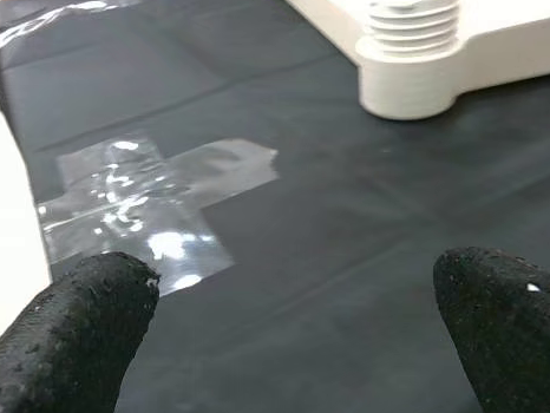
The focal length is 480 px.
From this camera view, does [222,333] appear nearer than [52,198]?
Yes

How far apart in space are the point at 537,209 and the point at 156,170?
0.202 metres

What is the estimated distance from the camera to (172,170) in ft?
0.935

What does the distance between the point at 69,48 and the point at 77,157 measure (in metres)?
0.238

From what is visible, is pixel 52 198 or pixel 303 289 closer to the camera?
pixel 303 289

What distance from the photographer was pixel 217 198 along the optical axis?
25.7 cm

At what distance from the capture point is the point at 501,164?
0.820ft

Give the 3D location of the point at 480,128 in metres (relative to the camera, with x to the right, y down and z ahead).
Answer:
(0.116, -0.044, 0.277)

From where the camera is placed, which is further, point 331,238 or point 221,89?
point 221,89

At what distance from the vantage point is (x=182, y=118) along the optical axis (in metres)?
0.338

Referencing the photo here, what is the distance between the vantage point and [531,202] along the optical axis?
22.5 centimetres

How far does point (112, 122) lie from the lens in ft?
1.135

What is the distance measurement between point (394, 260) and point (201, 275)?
0.084 meters

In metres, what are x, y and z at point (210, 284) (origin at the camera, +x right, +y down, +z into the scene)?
(-0.028, 0.034, 0.207)

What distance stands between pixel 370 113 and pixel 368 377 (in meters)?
0.188

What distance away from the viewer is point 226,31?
47.5 cm

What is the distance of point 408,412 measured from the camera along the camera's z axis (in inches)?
6.09

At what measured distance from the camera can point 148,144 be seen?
12.36 inches

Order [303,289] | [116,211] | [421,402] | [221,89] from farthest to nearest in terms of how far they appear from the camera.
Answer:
[221,89], [116,211], [303,289], [421,402]

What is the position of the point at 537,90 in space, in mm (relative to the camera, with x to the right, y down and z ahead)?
(162, -72, 305)

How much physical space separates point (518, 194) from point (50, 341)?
0.222 m

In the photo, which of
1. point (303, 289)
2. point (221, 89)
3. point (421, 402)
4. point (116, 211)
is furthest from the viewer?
point (221, 89)

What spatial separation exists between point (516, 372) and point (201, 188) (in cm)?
21.1
